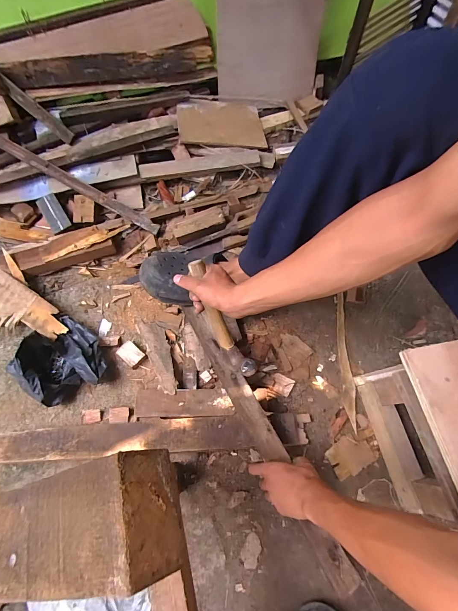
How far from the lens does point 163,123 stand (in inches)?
37.38

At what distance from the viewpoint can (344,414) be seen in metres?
0.66

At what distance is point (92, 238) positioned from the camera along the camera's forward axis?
78.9 centimetres

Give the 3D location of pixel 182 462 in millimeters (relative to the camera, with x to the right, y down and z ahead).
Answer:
(-95, 321, 602)

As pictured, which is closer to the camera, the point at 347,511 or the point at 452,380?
the point at 347,511

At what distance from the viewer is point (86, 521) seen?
0.14 metres

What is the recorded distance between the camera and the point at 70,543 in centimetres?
14.4

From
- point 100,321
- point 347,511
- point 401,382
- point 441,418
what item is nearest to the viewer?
point 347,511

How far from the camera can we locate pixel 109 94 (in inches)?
35.28

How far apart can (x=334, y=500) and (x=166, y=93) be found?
108.5 centimetres

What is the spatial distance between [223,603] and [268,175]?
3.322ft

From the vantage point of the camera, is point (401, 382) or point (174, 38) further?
point (174, 38)

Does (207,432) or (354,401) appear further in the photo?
(354,401)

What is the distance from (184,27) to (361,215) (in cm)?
93.9

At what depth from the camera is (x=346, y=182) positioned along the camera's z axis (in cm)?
35.7

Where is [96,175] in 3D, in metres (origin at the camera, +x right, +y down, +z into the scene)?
(-0.370, -0.358, 0.856)

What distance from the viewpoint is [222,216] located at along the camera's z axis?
2.709 ft

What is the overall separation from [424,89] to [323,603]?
0.73 metres

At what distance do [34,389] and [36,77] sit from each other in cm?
85.7

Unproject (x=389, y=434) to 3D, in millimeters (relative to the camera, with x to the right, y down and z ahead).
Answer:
(317, 257, 606)

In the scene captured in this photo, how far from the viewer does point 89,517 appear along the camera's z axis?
0.468ft

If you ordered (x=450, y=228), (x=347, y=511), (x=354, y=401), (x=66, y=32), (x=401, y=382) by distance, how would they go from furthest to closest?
(x=66, y=32) > (x=354, y=401) > (x=401, y=382) > (x=347, y=511) > (x=450, y=228)

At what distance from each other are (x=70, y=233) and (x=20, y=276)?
0.543ft
